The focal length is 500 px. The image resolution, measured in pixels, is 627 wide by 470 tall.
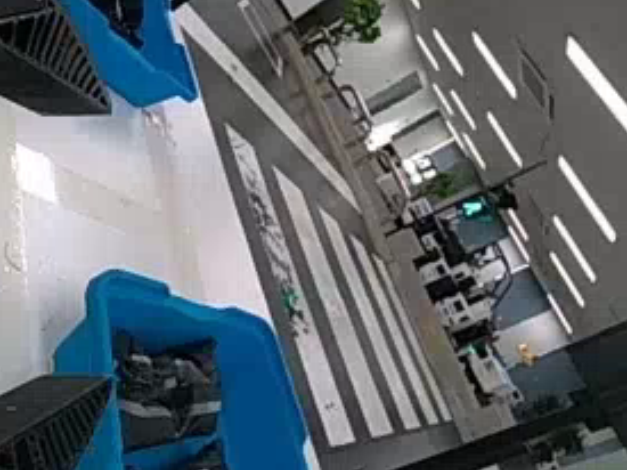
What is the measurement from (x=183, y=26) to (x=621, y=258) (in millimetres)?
5556

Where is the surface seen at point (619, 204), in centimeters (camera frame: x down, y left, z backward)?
(-32.0, -318.6, -531.7)

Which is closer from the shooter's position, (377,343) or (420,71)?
(377,343)

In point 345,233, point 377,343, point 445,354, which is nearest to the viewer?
point 377,343

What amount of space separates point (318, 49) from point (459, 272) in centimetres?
482.7

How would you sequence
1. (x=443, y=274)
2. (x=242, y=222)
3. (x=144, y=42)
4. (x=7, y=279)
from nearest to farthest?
(x=7, y=279) < (x=144, y=42) < (x=242, y=222) < (x=443, y=274)

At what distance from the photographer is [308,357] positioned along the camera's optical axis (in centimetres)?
284.3

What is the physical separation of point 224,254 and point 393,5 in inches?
319.74

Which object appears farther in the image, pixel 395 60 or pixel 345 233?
pixel 395 60

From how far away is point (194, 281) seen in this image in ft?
1.84

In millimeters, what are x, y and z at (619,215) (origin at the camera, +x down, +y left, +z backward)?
(-206, -3272, -5459)

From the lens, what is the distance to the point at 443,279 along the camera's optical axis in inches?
373.41

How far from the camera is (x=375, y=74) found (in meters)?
8.10

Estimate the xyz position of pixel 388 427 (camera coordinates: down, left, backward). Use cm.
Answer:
(139.9, -54.0, -359.2)

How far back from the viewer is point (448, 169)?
8.17 m

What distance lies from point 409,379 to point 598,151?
117.94 inches

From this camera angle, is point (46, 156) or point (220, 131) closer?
point (46, 156)

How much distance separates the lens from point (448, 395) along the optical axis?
6.64 metres

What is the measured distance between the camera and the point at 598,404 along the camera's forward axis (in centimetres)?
138.1

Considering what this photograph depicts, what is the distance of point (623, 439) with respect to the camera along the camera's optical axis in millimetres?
1425

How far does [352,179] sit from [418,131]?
146.8cm

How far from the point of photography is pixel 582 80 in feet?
15.31

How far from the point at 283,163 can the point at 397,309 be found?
2.75 metres
